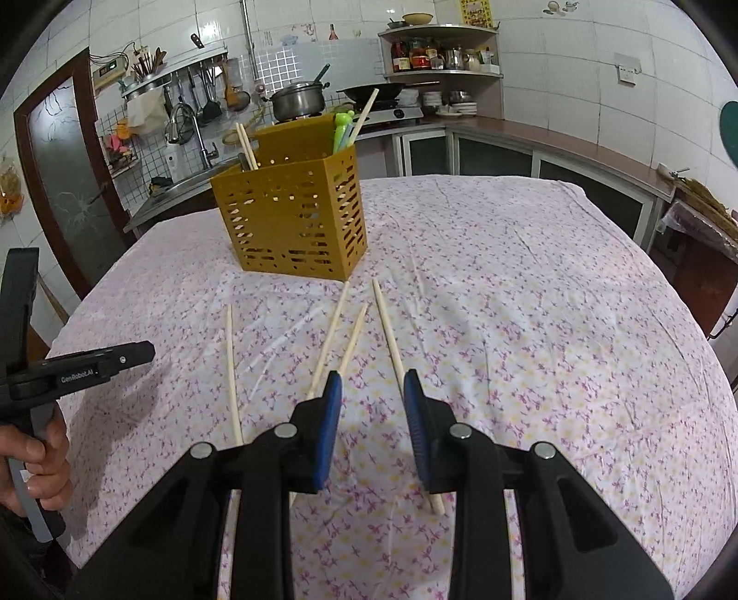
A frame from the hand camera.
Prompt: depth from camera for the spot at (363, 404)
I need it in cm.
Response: 19.1 cm

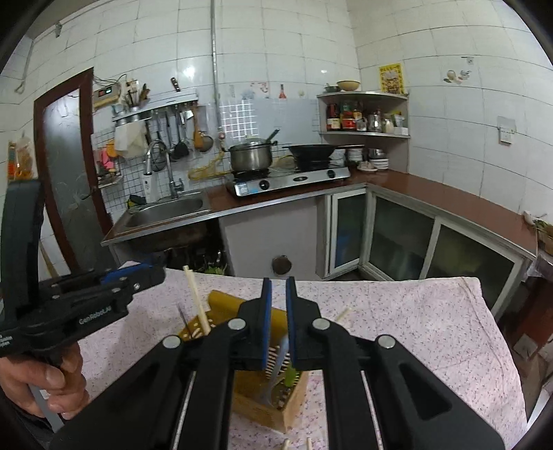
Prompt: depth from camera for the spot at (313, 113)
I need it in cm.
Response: 155.1 cm

